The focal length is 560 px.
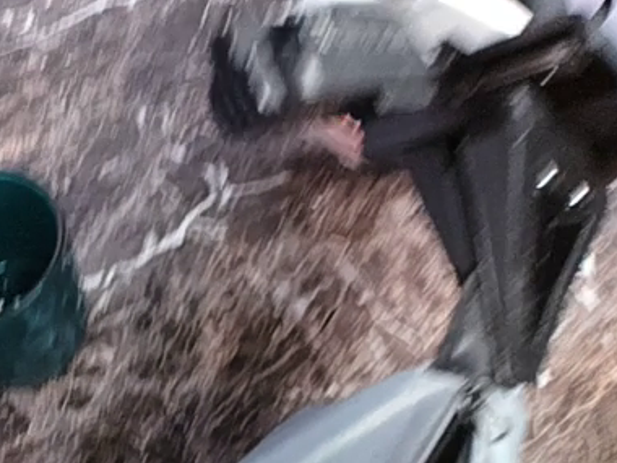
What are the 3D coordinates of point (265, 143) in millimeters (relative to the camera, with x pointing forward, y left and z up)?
(383, 29, 61)

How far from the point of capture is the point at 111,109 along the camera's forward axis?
384 mm

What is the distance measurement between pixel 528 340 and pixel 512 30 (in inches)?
3.68

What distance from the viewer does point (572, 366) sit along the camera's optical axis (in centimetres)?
32.2

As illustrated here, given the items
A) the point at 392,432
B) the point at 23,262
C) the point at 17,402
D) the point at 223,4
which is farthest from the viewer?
the point at 223,4

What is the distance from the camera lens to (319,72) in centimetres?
11.5

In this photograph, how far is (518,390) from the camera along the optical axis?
0.163 metres

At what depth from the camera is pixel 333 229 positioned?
1.148 feet

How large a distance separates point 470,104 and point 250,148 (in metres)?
0.234

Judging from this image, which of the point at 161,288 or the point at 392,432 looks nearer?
the point at 392,432

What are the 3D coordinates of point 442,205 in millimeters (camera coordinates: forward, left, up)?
(174, -43, 9)

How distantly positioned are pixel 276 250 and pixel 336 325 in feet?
0.192

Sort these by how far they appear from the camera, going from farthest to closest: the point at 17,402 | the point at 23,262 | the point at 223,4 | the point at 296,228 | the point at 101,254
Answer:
the point at 223,4
the point at 296,228
the point at 101,254
the point at 23,262
the point at 17,402

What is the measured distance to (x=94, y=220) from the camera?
1.070ft

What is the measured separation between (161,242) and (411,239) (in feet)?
0.516

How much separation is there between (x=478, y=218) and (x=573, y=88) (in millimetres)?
50

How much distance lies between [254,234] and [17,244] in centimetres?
14.0

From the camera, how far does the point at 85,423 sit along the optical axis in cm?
25.5

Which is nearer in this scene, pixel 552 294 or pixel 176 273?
pixel 552 294

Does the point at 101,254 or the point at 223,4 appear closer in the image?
the point at 101,254

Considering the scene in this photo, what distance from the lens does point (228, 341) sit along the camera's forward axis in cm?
29.5

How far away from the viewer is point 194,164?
1.191 feet

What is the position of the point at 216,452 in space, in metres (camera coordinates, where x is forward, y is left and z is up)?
(0.259, 0.044, -0.109)
